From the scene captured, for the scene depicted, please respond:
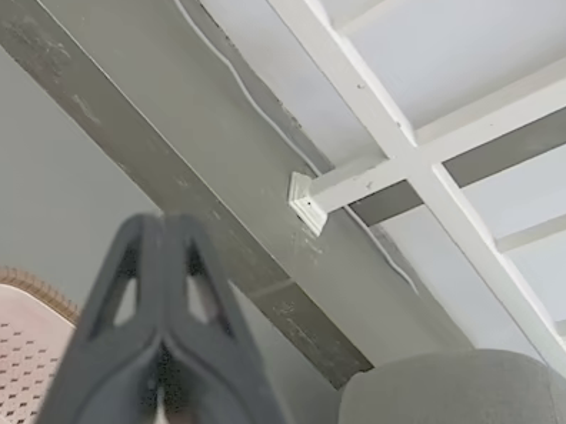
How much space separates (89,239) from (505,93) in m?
0.517

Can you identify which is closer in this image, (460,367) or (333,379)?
(460,367)

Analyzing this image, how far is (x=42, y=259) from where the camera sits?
25.48 inches

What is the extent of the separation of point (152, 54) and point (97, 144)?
0.135 m

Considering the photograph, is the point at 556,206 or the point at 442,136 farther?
the point at 556,206

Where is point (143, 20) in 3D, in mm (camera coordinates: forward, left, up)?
(851, 171, 239)

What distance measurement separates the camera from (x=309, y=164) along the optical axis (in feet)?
3.566

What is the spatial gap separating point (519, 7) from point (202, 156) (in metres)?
0.521

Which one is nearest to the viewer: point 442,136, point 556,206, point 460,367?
point 460,367

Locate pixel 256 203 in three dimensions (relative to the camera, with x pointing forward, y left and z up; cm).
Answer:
(90.0, 3.5, 1.2)

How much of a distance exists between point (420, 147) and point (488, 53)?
0.899ft

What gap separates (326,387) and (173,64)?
48.6cm

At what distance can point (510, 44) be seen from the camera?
42.99 inches

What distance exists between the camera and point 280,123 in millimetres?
1076

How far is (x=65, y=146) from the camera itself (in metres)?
0.738

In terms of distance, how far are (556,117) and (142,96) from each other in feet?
2.075

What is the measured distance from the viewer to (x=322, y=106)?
116.0 centimetres

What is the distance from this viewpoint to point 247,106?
3.291 ft

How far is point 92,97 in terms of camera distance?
0.745 meters

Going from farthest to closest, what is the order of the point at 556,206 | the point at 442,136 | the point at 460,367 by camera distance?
the point at 556,206
the point at 442,136
the point at 460,367

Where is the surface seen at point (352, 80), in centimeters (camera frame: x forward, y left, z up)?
(85.7, -7.8, 15.6)

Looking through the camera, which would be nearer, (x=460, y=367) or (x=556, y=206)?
(x=460, y=367)

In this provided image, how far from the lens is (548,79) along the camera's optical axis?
0.861 m
